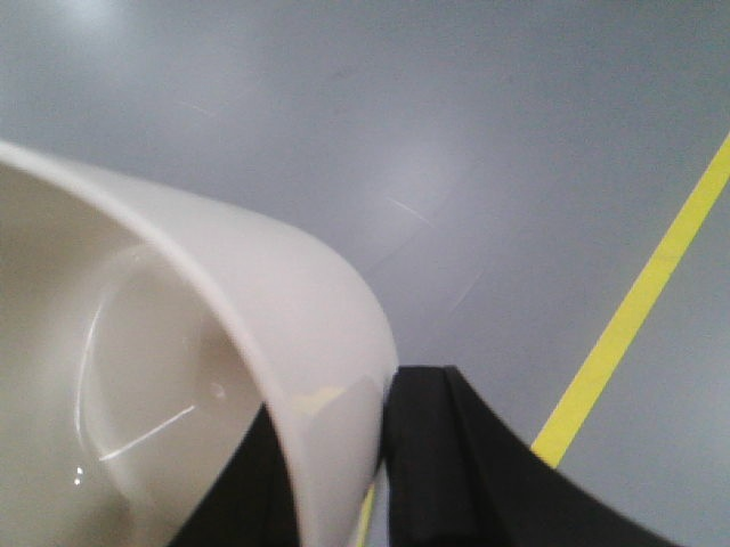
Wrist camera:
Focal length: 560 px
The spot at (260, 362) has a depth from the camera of 76 millimeters.
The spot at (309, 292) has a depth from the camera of 106 millimeters.
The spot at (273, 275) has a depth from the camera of 99 millimeters.
